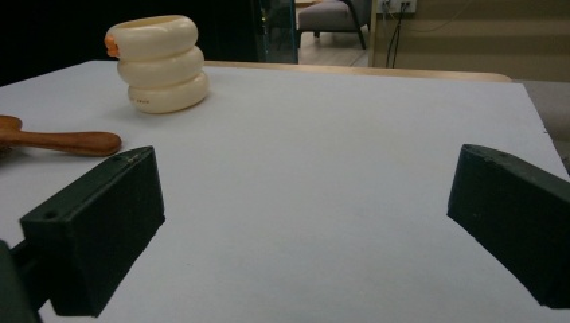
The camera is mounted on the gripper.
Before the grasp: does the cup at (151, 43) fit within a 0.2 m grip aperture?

Yes

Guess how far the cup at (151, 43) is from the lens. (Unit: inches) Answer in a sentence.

Relative to the camera, the cup at (151, 43) sits at a depth of 12.3 in.

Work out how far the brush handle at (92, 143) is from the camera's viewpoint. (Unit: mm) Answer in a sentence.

The estimated depth of the brush handle at (92, 143) from the camera is 279 mm.

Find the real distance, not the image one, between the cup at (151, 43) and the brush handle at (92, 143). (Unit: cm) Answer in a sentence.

The estimated distance from the brush handle at (92, 143) to the cup at (151, 43) is 12.2 cm.

